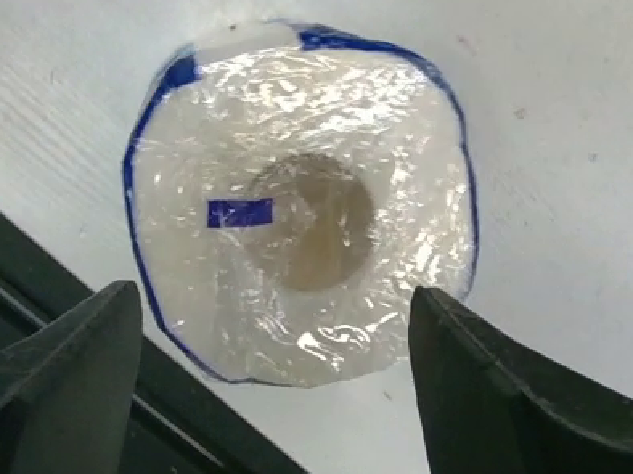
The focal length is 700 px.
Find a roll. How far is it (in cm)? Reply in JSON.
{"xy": [299, 183], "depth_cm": 19.3}
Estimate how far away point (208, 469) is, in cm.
34.5
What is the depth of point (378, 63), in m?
0.19
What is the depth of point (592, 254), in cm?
34.2
